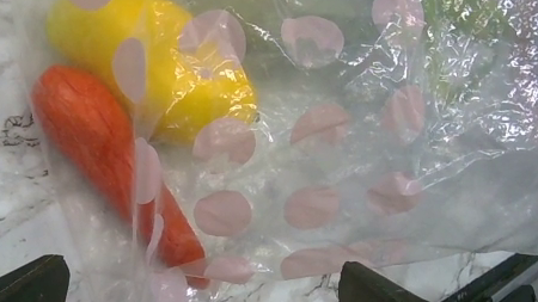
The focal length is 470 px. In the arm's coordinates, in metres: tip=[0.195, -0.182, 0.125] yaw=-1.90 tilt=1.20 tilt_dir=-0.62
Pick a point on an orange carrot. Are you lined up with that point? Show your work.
Orange carrot: pixel (80, 116)
Where the gripper would land if lowered straight down: (74, 292)
Offset right in the image ≈ -0.017 m
Offset up in the image ≈ 0.078 m
Image right, in the arm's axes = (cos(yaw), sin(yaw)) = (cos(-1.90), sin(-1.90)) = (-0.323, -0.946)
Image up, in the arm's axes = (-sin(yaw), cos(yaw)) = (0.946, -0.323)
Move = offset right * image right + offset up * image up = -0.017 * (-0.323, -0.946) + 0.078 * (0.946, -0.323) = (0.079, -0.009) m
Goal = tip + move = (0.195, -0.182) + (0.079, -0.009) = (0.274, -0.191) m
Length of the move = sqrt(0.079^2 + (-0.009)^2) = 0.080 m
Lined up (within 0.02 m)? 0.080 >= 0.02, so no
